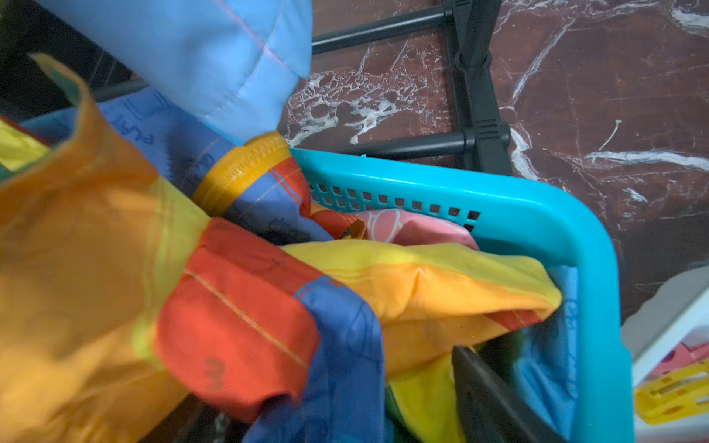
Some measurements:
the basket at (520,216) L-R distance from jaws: Right 87 mm
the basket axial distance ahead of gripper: 53 mm
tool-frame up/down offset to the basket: Up 32 mm
